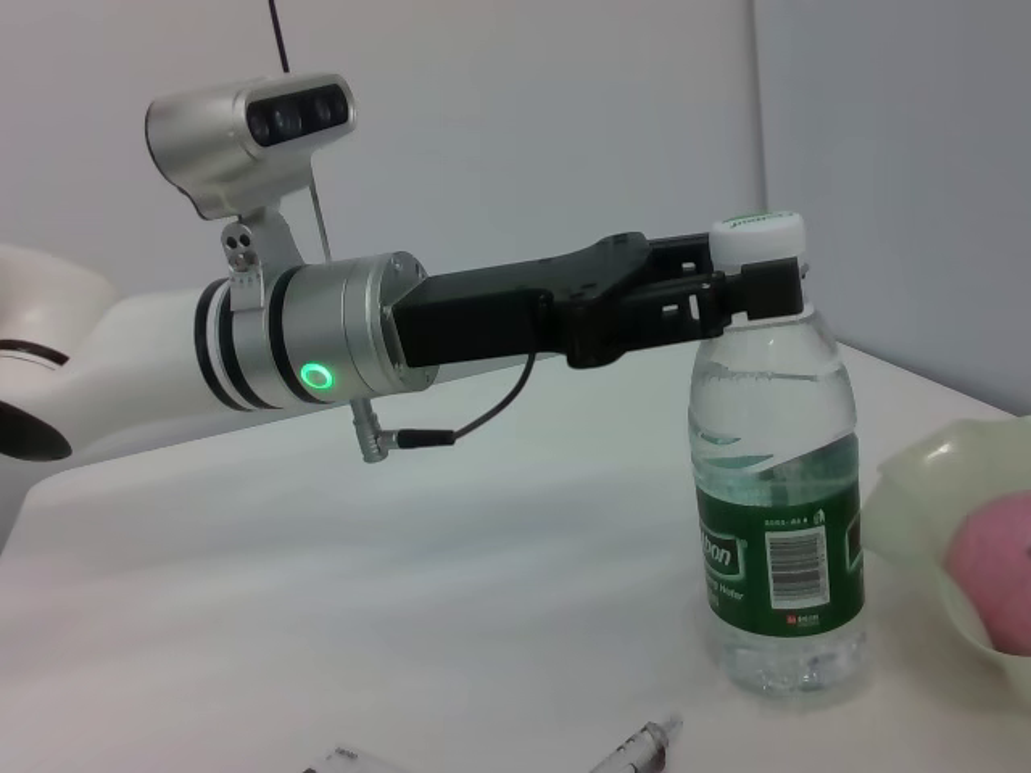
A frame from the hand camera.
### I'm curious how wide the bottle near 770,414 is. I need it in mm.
roughly 55 mm

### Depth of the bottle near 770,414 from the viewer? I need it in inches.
roughly 13.1 in

